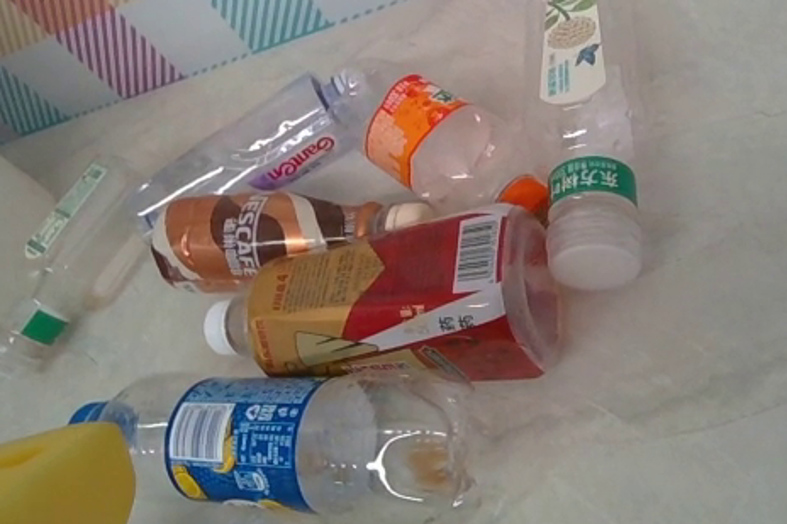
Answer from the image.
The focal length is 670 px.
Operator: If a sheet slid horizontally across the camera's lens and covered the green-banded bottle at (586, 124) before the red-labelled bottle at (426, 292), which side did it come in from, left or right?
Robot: Right
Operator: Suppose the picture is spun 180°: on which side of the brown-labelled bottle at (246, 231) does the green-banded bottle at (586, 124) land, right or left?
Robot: Left
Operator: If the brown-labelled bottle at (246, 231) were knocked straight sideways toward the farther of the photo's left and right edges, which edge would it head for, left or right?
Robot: Right
